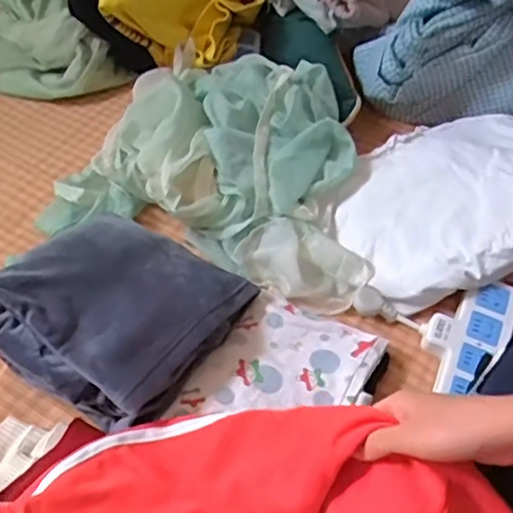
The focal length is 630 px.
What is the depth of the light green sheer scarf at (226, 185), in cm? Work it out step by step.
Edge pixels: (57, 181), (346, 178)
Physical size ≈ 36.9 cm
Size in pixels = √((346 − 57)² + (181 − 178)²) = 289 px
Distance = focal length × physical size ÷ size in pixels = 630 × 36.9 ÷ 289 = 80.4 cm
